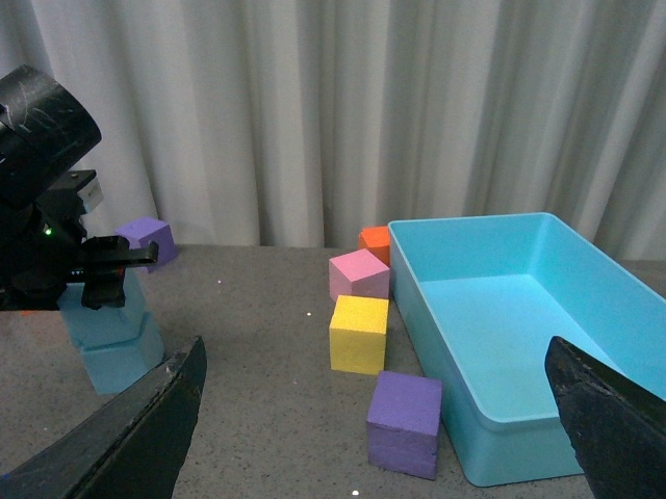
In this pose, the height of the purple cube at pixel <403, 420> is 6.0 centimeters.
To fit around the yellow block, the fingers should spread 5.6 centimeters.
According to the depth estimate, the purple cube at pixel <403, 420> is 33.0 centimeters from the camera.
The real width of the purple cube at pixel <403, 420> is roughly 5.6 centimeters.
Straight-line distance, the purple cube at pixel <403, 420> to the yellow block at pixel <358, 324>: 11.5 centimeters.
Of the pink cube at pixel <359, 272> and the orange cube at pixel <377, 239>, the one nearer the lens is the pink cube.
